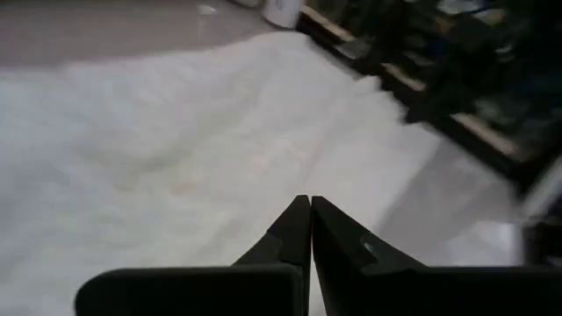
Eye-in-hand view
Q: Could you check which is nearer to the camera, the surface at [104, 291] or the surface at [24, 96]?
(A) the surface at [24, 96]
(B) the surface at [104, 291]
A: (B)
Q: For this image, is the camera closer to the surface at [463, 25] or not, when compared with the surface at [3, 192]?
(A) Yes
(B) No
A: (B)
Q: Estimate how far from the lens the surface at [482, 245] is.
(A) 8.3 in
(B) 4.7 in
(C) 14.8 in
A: (C)
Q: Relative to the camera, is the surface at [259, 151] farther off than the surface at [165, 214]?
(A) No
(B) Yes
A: (B)
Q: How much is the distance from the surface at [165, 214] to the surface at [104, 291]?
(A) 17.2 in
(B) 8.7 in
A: (B)
